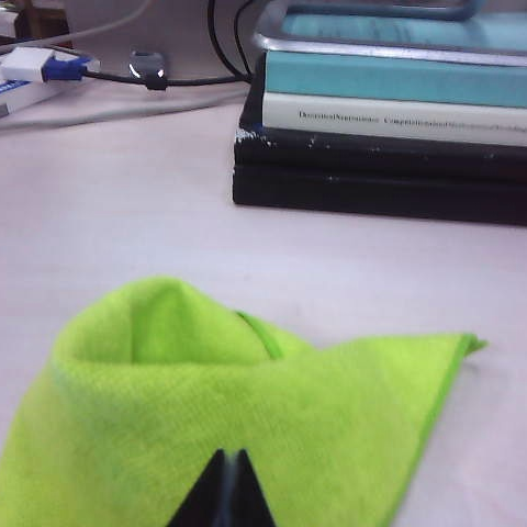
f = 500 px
- Give the straight-line distance between the rag @ (215,416) and the tool tip.
a: 5.4 cm b: 9.0 cm
- a
